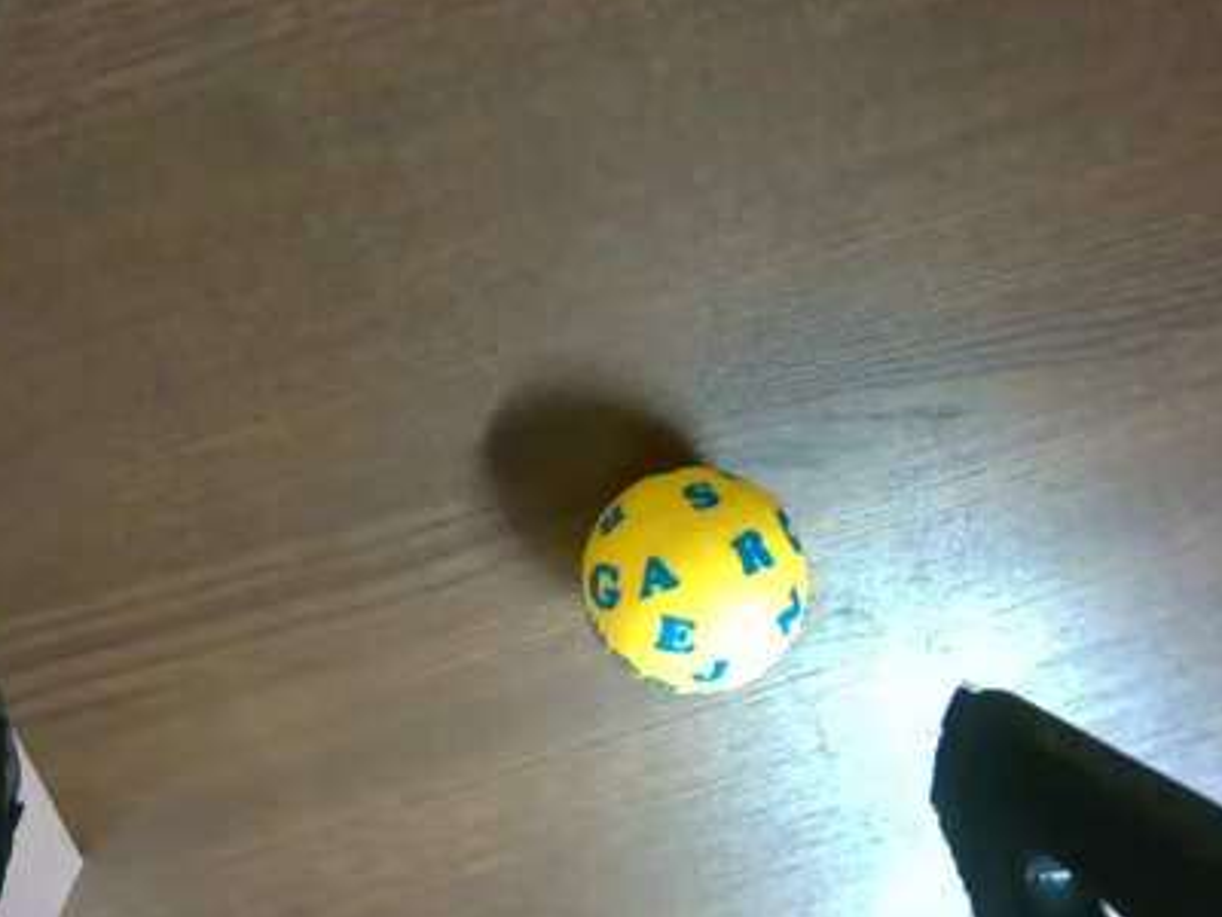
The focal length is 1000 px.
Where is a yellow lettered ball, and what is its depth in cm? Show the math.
Location: (698, 570)
Edge pixels: (585, 580), (808, 580)
Apparent size = 808 - 585 = 223 px
Physical size ≈ 6.2 cm
Depth = focal length × physical size / apparent size = 1000 × 6.2 / 223 = 27.8 cm
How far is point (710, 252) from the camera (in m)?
0.314
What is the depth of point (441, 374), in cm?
31.1
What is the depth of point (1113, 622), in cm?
35.1
